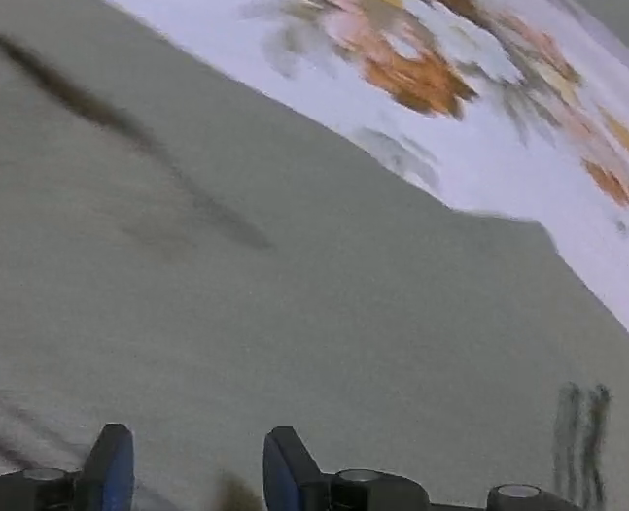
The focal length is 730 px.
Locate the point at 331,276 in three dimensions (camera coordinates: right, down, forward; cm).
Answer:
(0.7, 0.8, 27.9)

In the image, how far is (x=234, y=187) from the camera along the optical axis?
10.50 inches

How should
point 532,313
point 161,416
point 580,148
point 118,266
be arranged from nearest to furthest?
point 161,416 → point 118,266 → point 532,313 → point 580,148

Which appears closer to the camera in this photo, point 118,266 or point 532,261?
point 118,266

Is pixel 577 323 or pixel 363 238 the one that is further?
pixel 577 323

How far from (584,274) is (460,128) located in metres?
0.129

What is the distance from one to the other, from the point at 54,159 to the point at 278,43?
0.231 metres

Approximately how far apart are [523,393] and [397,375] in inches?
2.91

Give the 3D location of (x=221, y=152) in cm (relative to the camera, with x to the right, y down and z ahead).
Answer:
(-3.5, -3.9, 27.1)

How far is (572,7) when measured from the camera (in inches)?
45.33

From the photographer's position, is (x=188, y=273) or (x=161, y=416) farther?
(x=188, y=273)

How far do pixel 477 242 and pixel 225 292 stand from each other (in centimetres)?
16.8

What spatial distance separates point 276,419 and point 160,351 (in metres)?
0.042

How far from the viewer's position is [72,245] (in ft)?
0.704

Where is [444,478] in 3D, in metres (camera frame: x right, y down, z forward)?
(0.048, 0.079, 0.249)

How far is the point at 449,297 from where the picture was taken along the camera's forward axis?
32.0cm

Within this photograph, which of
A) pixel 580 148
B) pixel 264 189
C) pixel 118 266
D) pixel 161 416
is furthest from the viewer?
pixel 580 148

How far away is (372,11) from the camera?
1.764 ft

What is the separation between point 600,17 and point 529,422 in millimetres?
1939

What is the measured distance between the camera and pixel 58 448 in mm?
170

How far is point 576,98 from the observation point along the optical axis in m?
0.724

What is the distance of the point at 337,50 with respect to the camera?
46.6cm

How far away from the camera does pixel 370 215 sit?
324 millimetres
